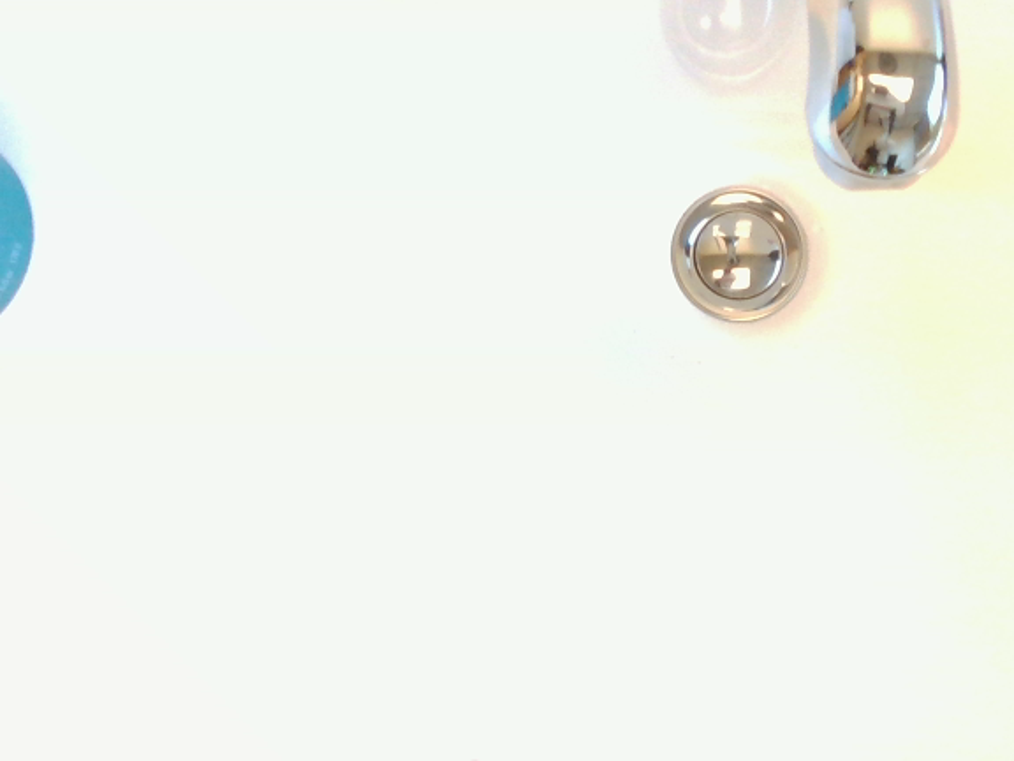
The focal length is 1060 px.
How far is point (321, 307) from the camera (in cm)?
51.7
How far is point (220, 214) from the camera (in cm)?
52.2
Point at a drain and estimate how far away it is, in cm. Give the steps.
Location: (743, 252)
Edges: (690, 208), (786, 304)
Span in pixels = sqrt((786 - 690)^2 + (304 - 208)^2) = 136 px
Actual span ≈ 6.4 cm
Distance = focal length * actual span / span in pixels = 1060 * 6.4 / 136 = 49.9 cm
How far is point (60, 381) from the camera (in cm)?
51.7
